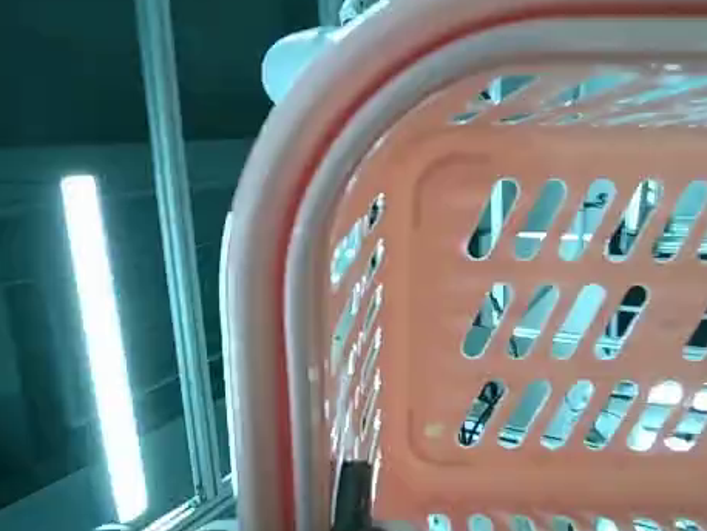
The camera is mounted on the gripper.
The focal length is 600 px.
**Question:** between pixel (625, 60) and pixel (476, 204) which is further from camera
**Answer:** It would be pixel (476, 204).

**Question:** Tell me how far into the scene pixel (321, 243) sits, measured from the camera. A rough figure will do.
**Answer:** Roughly 4 inches.

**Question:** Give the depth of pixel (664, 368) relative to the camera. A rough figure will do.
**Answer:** Close to 9 inches.

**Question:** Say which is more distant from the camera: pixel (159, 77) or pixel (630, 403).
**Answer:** The farther one is pixel (159, 77).

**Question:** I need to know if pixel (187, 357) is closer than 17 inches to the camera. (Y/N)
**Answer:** N

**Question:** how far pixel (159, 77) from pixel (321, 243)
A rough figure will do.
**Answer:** That's roughly 40 inches.

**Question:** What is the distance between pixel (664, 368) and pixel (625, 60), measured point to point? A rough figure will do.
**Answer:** My estimate is 7 inches.

